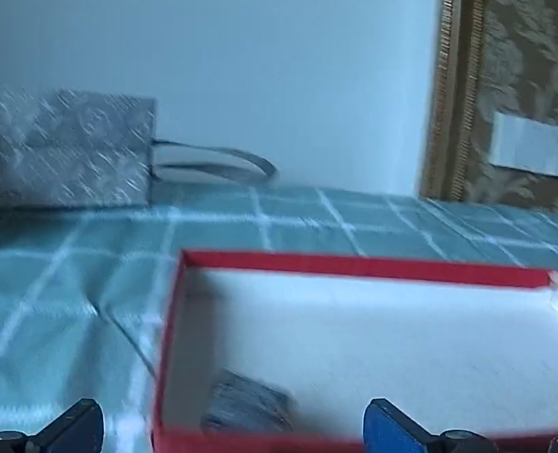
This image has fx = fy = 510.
estimated depth of the spot at (276, 340) - 0.304m
front-most of the spot at (301, 434), the spot at (82, 322) - The spot at (301, 434)
the spot at (524, 155) camera range - 0.822m
camera range to the spot at (39, 52) - 0.724m
